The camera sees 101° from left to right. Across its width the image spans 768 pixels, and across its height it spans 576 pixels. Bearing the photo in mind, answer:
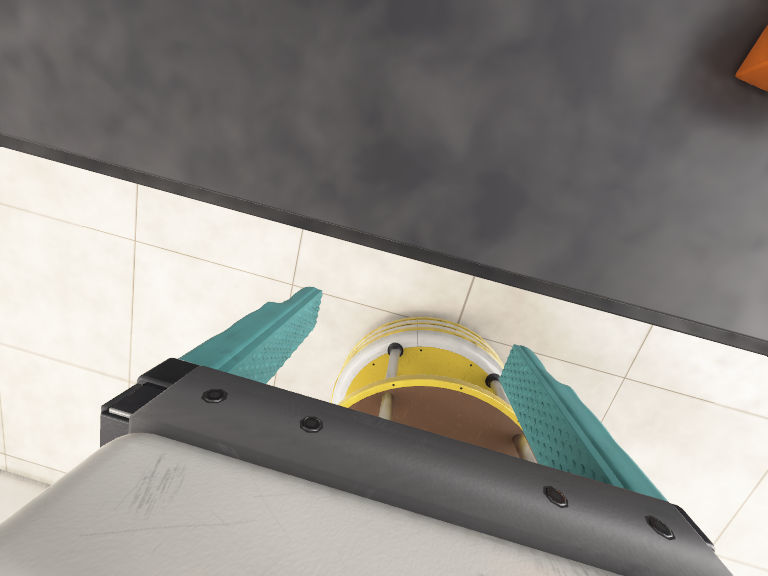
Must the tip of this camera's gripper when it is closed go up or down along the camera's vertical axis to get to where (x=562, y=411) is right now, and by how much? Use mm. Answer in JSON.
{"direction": "down", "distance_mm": 19}

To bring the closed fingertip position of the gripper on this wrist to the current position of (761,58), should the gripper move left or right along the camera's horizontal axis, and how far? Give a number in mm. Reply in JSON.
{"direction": "right", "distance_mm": 172}

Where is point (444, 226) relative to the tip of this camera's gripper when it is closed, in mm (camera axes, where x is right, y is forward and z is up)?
(24, 24, 67)

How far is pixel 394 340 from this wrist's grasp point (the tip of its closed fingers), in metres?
0.768

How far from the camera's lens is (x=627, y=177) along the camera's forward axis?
18.9 centimetres

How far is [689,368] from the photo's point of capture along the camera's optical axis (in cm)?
106.5

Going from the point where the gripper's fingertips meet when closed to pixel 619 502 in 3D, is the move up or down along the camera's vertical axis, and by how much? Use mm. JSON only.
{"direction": "down", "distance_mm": 17}

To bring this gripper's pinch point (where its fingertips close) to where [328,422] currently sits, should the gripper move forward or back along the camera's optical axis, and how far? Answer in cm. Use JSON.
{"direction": "back", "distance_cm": 11.7}

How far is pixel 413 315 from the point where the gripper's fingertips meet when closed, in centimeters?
94.2

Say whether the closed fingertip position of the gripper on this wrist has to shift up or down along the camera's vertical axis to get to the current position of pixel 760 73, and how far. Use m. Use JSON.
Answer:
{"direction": "up", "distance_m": 0.136}

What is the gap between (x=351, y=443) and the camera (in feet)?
0.205

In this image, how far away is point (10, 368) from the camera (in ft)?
4.479

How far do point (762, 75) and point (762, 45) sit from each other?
0.015 metres

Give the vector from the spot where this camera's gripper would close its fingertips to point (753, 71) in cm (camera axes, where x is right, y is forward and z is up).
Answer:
(17.2, -2.1, 13.7)

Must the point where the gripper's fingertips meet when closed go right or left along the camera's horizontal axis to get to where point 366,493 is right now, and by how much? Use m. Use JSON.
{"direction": "left", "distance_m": 0.019}

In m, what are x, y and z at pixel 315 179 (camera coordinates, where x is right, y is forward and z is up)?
(-0.045, 0.208, 0.071)

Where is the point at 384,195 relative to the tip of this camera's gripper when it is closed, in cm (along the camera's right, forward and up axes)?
(-1.5, 2.3, 8.7)

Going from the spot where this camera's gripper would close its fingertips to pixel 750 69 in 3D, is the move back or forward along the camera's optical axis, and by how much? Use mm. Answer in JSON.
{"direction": "back", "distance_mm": 20}
